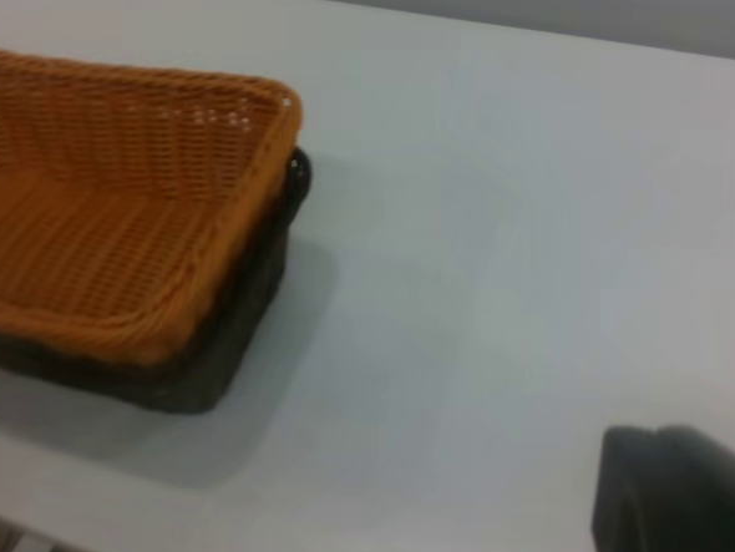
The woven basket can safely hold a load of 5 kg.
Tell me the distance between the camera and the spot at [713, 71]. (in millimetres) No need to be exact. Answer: 619 mm
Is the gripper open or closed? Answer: Can't tell from this view
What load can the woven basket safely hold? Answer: The woven basket can safely hold 5 kg.
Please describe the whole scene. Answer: An orange-brown woven basket sits at the left on a plain white surface, with a dark container or base beneath it. Most of the surface is bare, and a blurry dark shape pokes in at the bottom right corner.
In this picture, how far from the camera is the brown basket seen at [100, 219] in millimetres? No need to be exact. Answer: 515 mm
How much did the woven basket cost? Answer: The photo doesn't show what the basket cost, so I can't tell.
